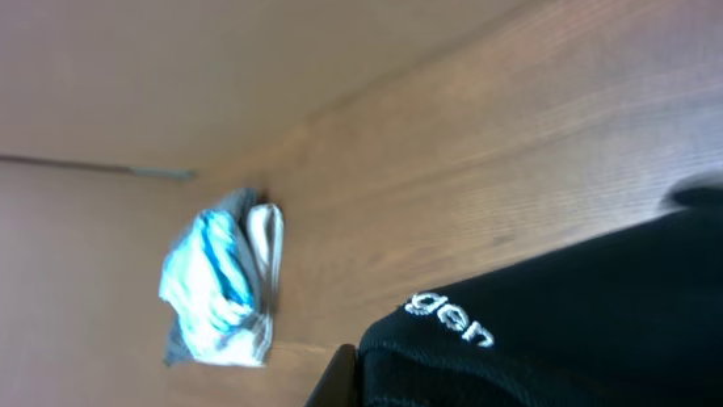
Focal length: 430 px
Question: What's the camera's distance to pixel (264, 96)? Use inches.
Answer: ~25.3 in

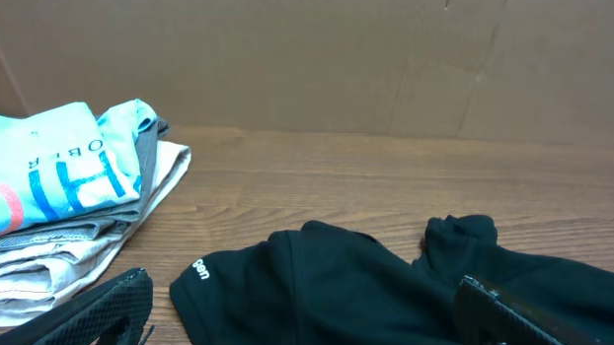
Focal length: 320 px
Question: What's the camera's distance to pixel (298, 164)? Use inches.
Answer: ~19.8 in

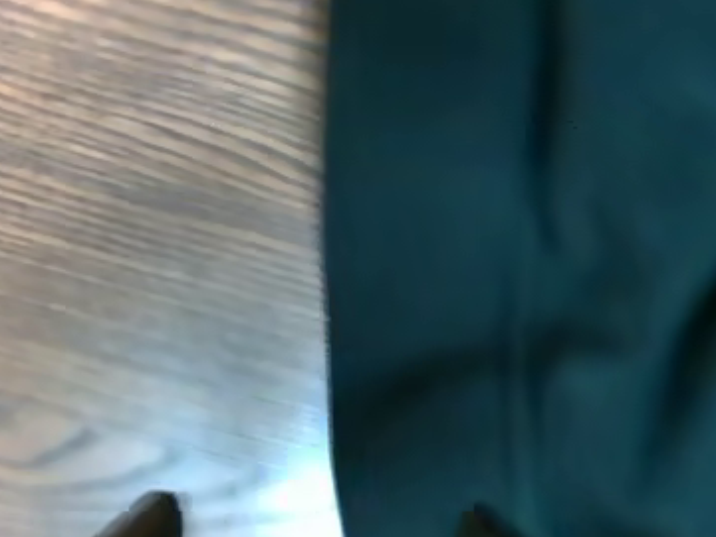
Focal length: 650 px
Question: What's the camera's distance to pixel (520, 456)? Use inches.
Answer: ~8.4 in

